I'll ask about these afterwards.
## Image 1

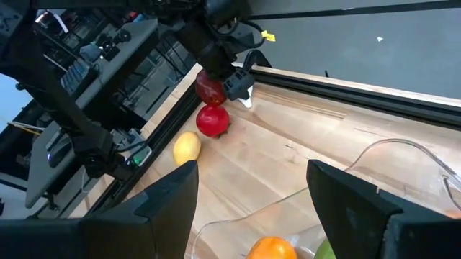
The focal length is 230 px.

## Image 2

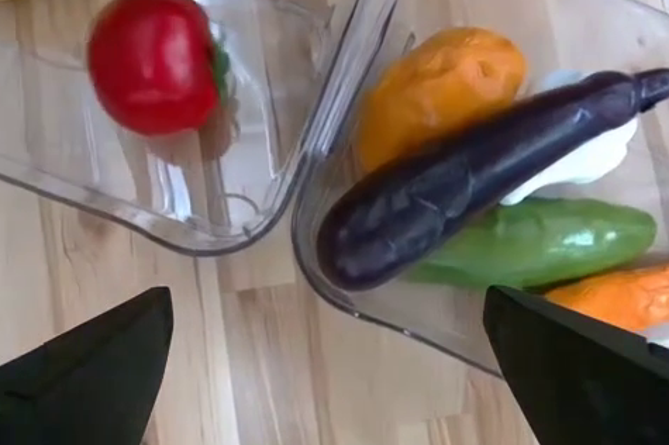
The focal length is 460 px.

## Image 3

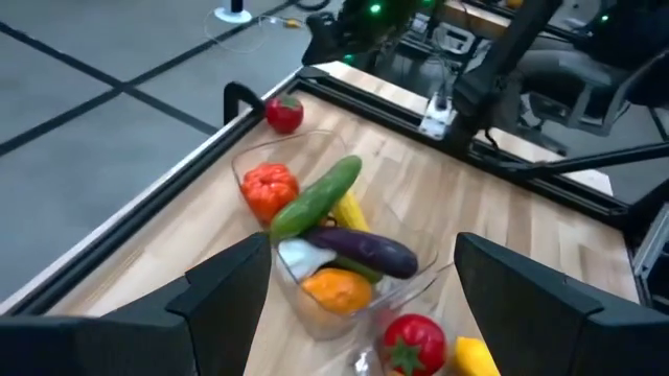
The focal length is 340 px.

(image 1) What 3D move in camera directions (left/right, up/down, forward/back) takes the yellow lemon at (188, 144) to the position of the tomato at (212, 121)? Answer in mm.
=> 50 mm right / 50 mm up / 5 mm back
